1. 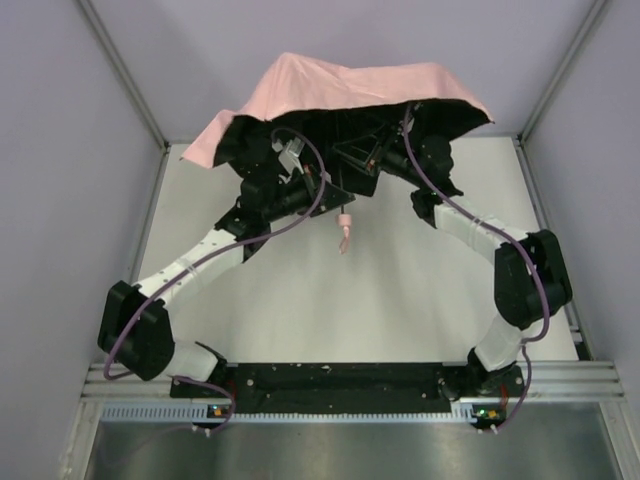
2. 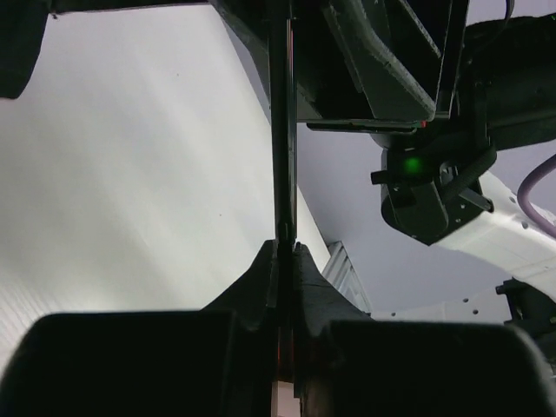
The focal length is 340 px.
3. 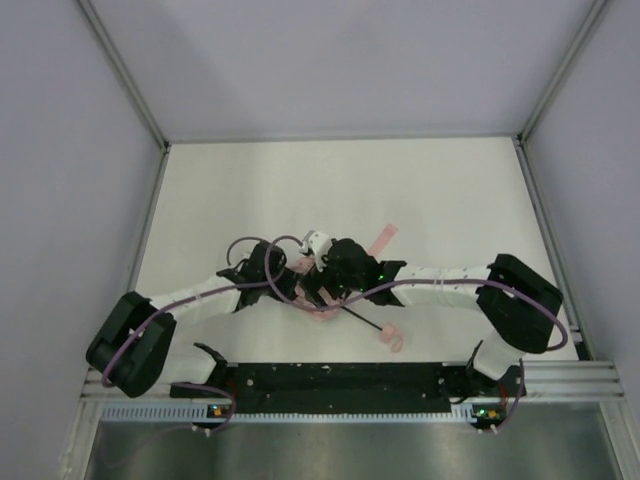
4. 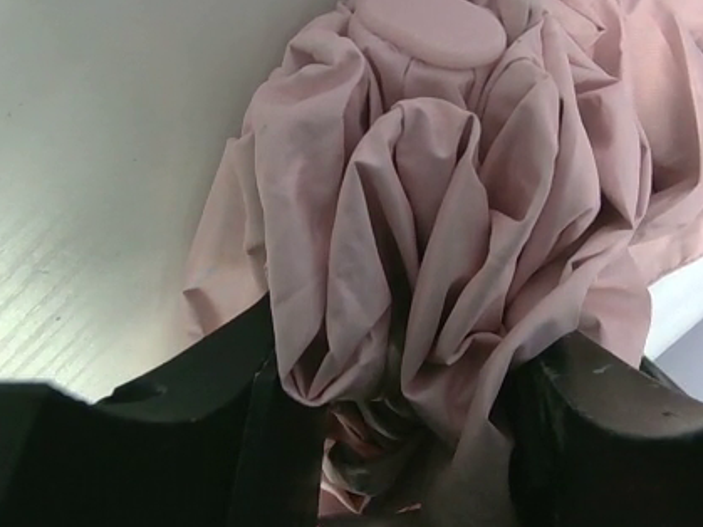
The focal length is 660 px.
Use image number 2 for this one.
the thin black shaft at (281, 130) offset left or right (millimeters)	1 left
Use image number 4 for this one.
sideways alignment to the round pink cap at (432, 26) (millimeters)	5 right
